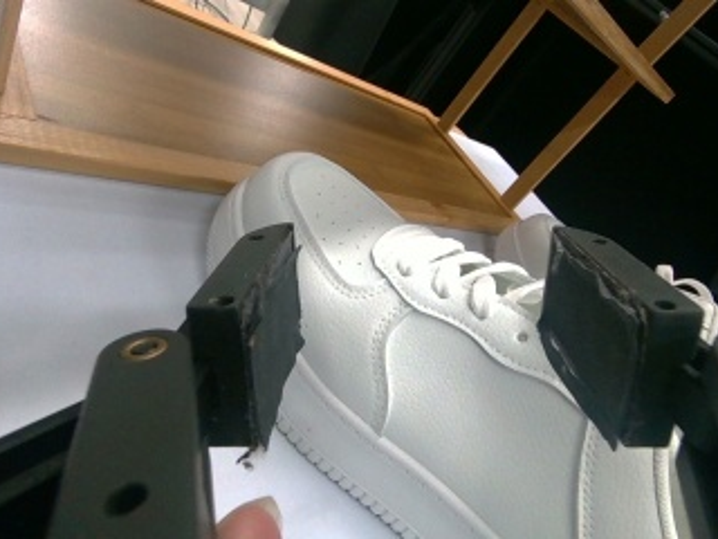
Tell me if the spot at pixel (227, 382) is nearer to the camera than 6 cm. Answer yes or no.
No.
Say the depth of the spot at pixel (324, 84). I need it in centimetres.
Roughly 47.4 cm from the viewpoint.
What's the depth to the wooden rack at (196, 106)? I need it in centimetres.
Approximately 31.1 cm.
